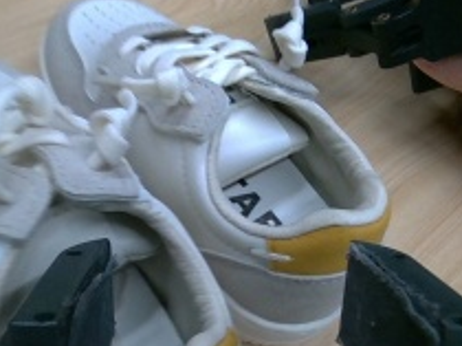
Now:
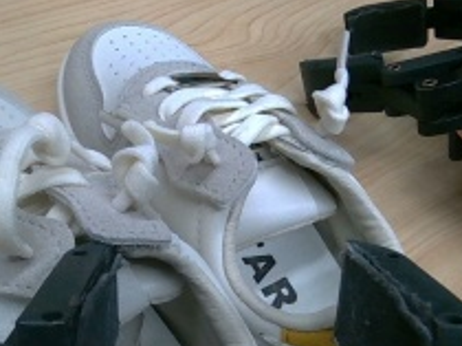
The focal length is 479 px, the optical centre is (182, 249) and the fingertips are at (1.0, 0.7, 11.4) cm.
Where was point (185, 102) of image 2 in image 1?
[158, 55]
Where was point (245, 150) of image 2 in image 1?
[216, 89]
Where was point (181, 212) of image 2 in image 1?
[165, 152]
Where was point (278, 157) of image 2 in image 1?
[249, 97]
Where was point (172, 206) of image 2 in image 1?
[157, 147]
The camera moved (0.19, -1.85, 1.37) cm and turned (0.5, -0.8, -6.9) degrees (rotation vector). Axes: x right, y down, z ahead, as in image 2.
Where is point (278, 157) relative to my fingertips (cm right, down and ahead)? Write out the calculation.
Same point in image 1: (249, 97)
Lens distortion: small
With the camera's turn undone = (249, 97) rotated by (-0.5, 0.8, 6.9) degrees = (273, 111)
Shift in y = 111 - 157 = -46 px
Pixels from centre = 111 - 249 = -138 px
Depth = (focal length * move down - pixels from centre * move ahead) / shift = (479 * (-1.85) - (-138) * 1.37) / (-46) = (-886.15 - (-189.06)) / (-46) = -697.09 / (-46) = 15.2 cm
Right of the camera = (x - centre x) * depth / focal length = (278 - 182) * 15.2 / 479 = 3.0 cm
Down from the camera = (y - centre y) * depth / focal length = (157 - 249) * 15.2 / 479 = -2.9 cm
Offset = (right, down, depth) - fingertips = (3.0, -2.9, 15.2) - (1.0, 0.7, 11.4) = (2.0, -3.6, 3.8) cm
Between the fingers? no
